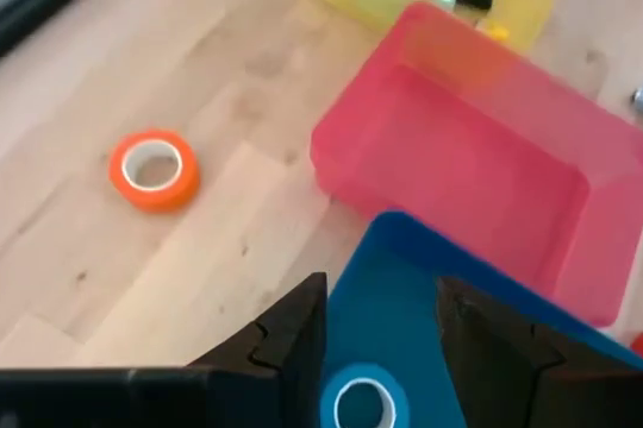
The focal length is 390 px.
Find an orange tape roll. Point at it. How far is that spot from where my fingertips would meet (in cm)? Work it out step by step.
Where the fingertips would meet: pixel (378, 285), depth ≈ 11.0 cm
Orange tape roll: pixel (144, 146), depth ≈ 30.0 cm
Forward = object depth - fingertip depth = 30.0 - 11.0 = 19.0 cm
Right of the fingertips ≈ -16.5 cm
Down from the fingertips ≈ -7.5 cm
Total distance = √(forward² + right² + down²) = √(19.0² + (-16.5)² + (-7.5)²) = 26.3 cm
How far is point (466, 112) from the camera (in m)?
0.385
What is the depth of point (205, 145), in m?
0.327
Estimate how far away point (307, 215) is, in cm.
32.3
